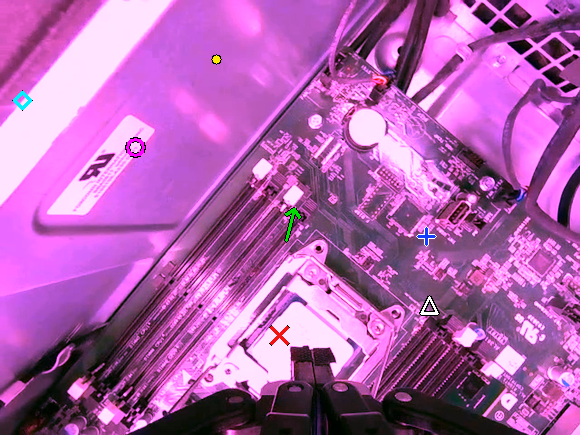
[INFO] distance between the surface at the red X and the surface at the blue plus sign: 10 cm.
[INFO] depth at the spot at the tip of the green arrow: 19 cm.
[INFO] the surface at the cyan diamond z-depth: 5 cm.
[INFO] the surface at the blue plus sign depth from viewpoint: 20 cm.
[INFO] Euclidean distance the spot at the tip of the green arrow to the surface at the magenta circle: 11 cm.
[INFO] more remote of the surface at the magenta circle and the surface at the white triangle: The surface at the white triangle.
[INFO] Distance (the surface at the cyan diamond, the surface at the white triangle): 20 cm.
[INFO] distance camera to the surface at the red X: 19 cm.
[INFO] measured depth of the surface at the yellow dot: 10 cm.
